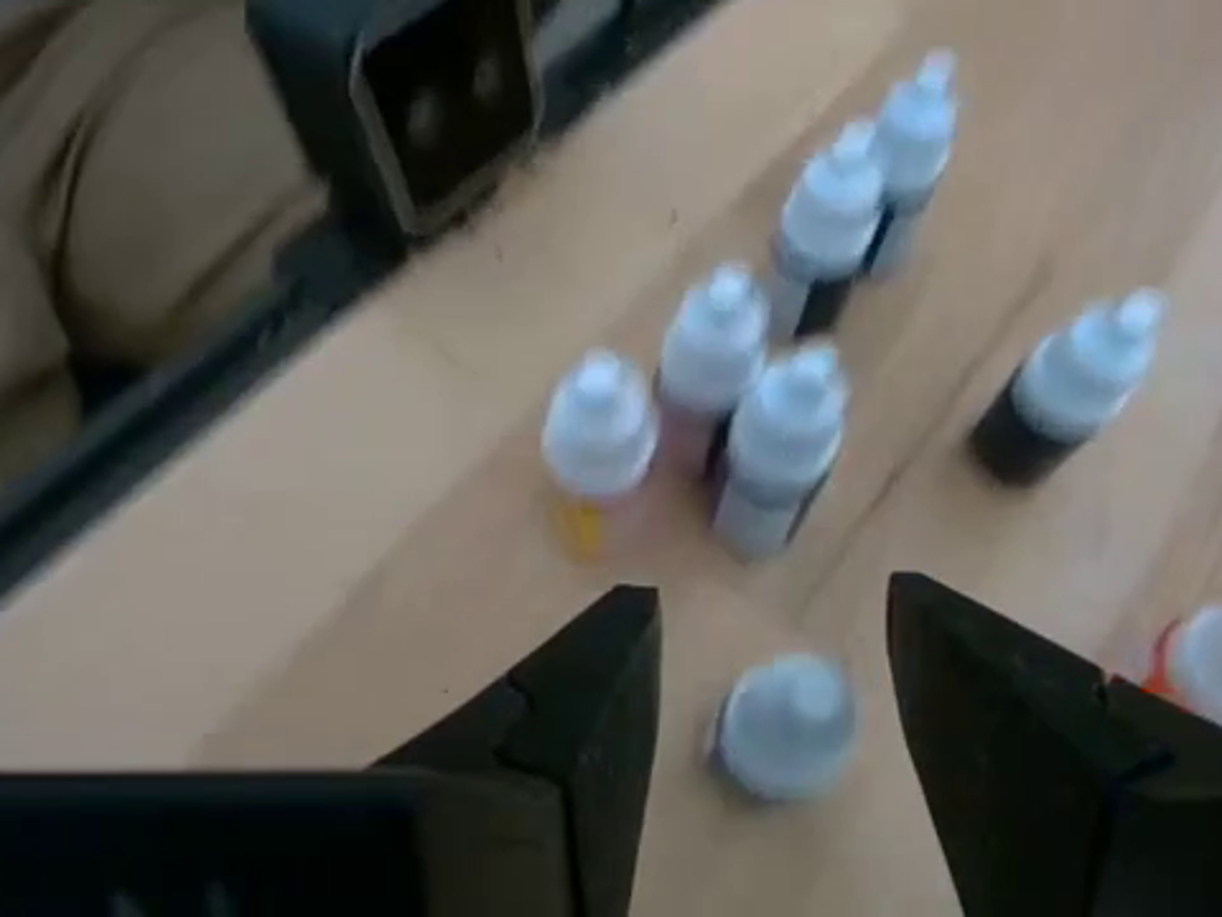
### What's the grasp width for the small bottle located at (1075, 383)?
1.8 cm.

